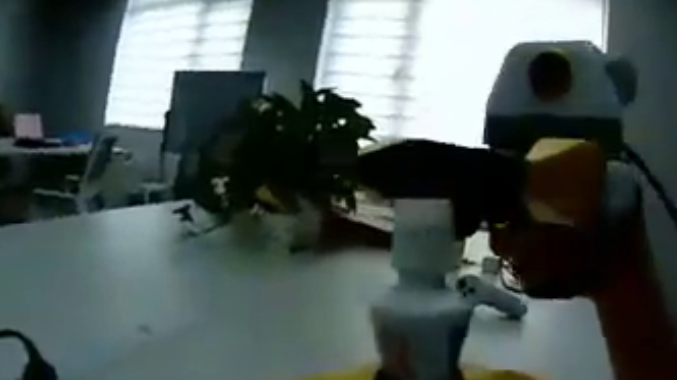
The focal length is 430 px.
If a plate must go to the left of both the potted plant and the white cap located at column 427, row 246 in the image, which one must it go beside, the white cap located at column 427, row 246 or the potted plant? the potted plant
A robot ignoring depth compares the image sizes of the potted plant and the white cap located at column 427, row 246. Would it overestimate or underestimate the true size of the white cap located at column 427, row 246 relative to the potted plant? overestimate
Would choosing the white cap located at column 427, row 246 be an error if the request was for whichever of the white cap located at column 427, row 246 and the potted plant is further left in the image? yes
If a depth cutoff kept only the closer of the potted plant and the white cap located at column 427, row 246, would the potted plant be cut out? yes
